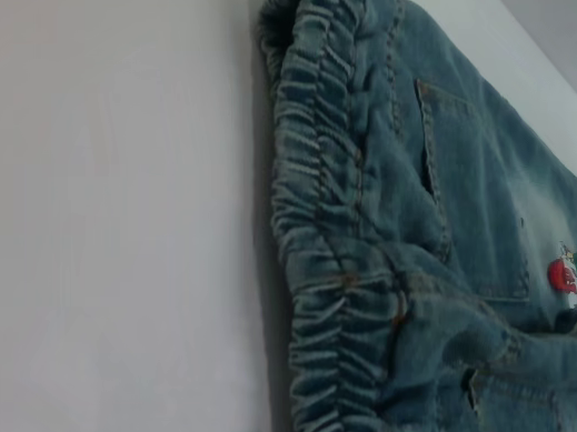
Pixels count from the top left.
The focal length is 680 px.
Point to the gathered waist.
320,230

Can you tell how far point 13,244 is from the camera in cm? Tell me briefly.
16.5 cm.

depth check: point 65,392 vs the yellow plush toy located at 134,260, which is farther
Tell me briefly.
I don't see a yellow plush toy.

